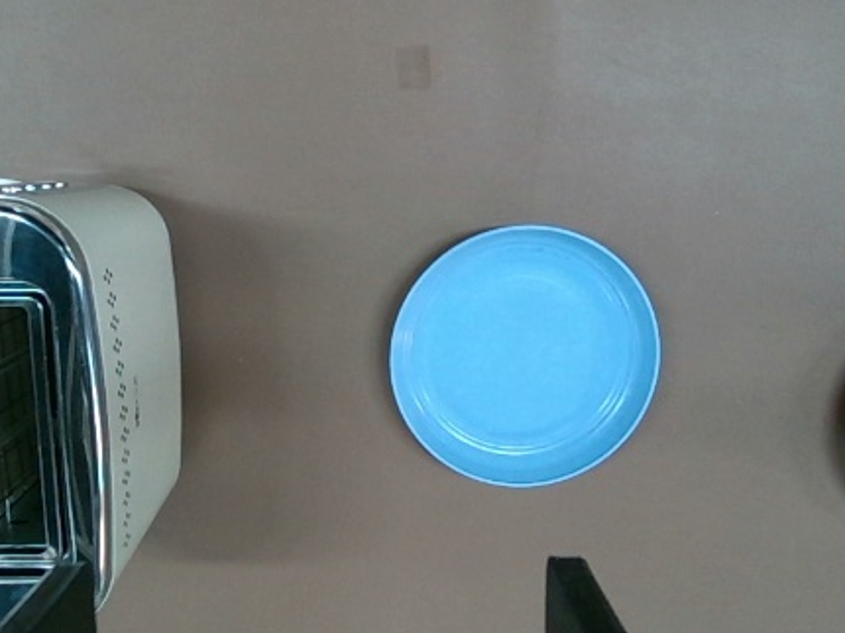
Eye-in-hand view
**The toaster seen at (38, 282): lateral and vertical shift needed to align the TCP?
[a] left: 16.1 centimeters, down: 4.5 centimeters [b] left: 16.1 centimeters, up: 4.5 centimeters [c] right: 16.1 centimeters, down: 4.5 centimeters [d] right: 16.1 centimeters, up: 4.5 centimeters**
b

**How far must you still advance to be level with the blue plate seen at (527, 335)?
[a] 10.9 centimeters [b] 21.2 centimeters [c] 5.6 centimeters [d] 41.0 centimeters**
d

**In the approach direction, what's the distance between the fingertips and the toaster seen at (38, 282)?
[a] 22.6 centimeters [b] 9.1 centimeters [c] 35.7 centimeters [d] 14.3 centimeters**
a

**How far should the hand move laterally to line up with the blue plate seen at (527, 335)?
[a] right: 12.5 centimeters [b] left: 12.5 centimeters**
a

